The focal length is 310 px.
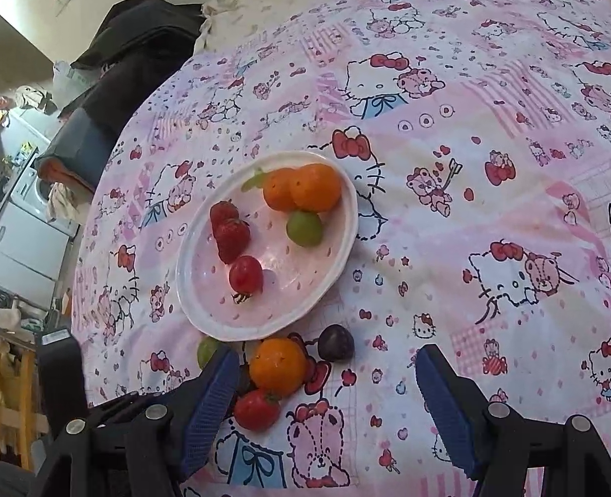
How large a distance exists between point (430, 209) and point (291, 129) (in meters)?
0.196

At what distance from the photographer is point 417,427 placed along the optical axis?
14.6cm

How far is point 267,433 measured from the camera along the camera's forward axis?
188 mm

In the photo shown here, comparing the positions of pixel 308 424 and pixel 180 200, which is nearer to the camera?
pixel 308 424

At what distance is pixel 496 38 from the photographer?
263 millimetres

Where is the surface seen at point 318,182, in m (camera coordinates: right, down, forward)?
(0.010, -0.054, 0.250)

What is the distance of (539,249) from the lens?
0.159 m

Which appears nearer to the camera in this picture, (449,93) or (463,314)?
(463,314)

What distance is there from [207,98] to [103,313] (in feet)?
1.397

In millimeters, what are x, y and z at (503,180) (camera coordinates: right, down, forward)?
(153, -56, 198)

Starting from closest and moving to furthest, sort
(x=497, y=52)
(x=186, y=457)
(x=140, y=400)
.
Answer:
1. (x=186, y=457)
2. (x=140, y=400)
3. (x=497, y=52)

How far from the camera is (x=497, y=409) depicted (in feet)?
0.210

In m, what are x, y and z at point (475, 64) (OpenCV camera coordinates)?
(0.182, -0.209, 0.256)

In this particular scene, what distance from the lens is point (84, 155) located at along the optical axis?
0.504m

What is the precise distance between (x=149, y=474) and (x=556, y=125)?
324 mm

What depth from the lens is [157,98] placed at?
0.567 m

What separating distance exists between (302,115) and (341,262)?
21.8cm

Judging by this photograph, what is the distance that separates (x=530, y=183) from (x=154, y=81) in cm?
108.2

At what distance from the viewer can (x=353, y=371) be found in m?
0.196

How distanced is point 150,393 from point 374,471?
9.42 inches

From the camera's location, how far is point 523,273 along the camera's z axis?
6.19 inches

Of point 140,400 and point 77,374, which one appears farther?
point 140,400

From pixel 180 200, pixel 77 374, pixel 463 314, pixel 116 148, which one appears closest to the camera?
pixel 77 374
